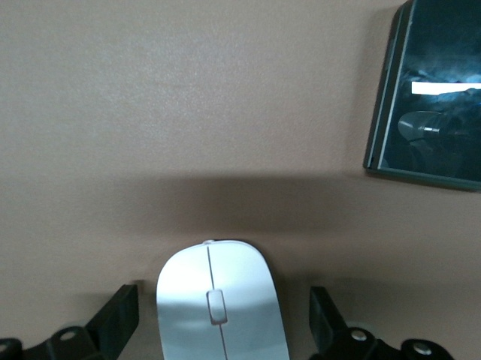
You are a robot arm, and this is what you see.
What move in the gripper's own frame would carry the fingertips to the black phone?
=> Right by 3.8in, up by 3.4in, back by 0.8in.
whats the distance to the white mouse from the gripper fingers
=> 0.9in.
